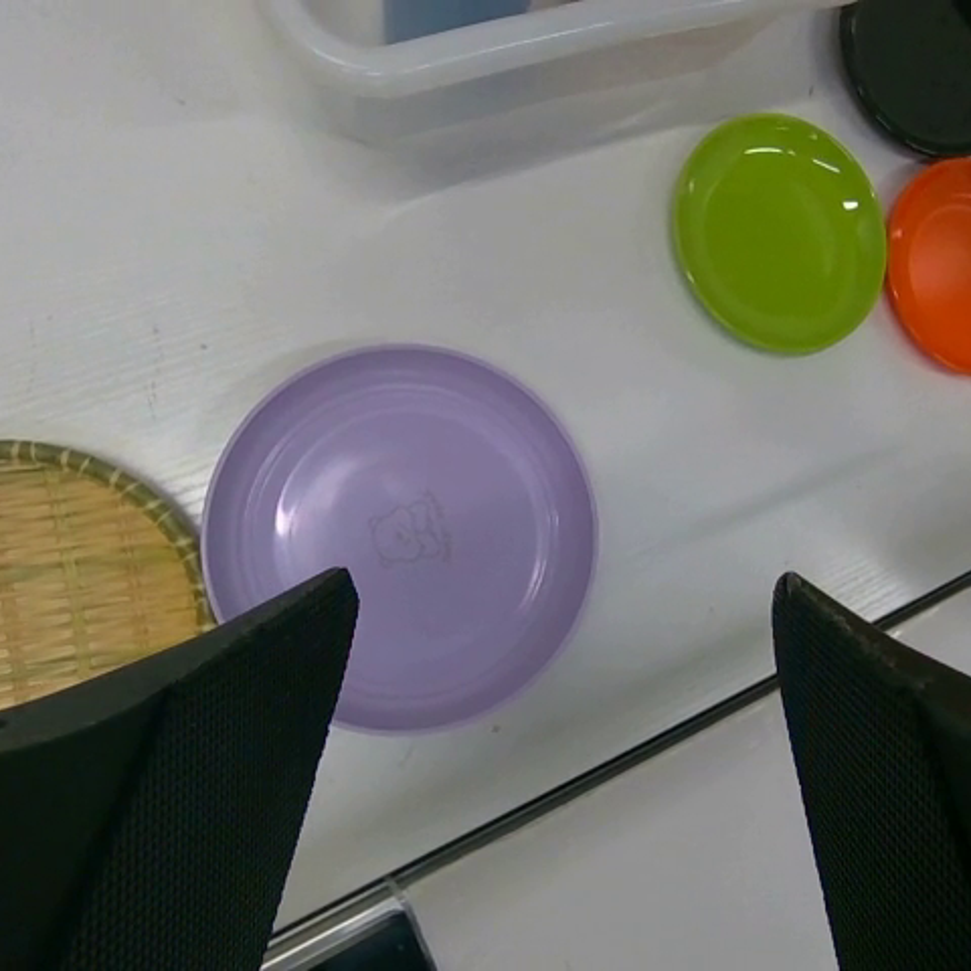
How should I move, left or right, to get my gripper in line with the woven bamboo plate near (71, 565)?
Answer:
left
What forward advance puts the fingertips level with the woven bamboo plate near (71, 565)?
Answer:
12.5 centimetres
